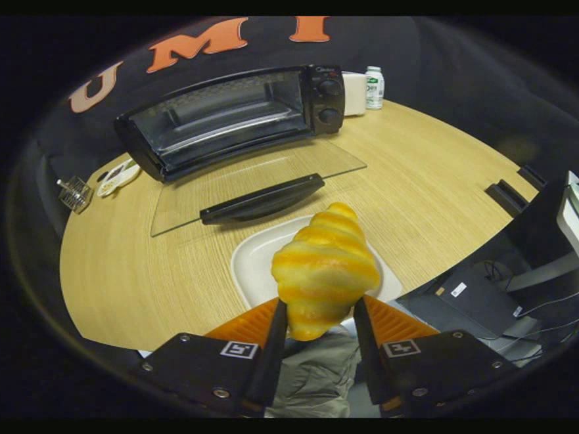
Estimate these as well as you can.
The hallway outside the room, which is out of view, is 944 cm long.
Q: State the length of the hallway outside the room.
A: The hallway is 944 cm long.
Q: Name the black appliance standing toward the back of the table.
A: A toaster oven
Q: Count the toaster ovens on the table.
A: One
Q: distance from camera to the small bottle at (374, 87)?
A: 0.479m
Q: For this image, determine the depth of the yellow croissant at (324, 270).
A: 0.118m
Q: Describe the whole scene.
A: A gripper with two dark jaws holds a yellow toy croissant above a pale dish on a light wooden table. Behind it is a black toaster oven with its glass door open, with a small bottle and a white box nearby. Large orange letters are on the dark wall at the back.
